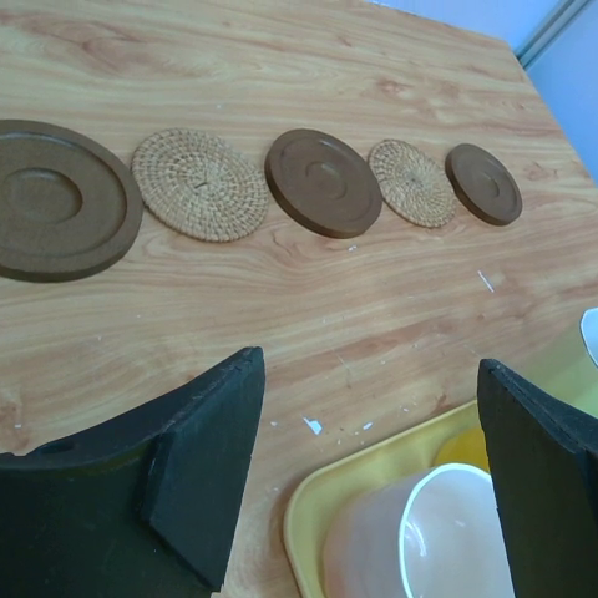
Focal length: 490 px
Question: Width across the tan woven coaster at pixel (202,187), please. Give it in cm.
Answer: It measures about 10 cm.

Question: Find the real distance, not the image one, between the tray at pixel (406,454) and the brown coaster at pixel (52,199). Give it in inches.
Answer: 11 in

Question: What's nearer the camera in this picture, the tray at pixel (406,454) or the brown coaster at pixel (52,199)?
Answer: The brown coaster is in front.

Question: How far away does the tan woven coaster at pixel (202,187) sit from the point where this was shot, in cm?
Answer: It's roughly 36 cm from the lens.

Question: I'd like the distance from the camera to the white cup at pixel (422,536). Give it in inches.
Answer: 12 in from the camera.

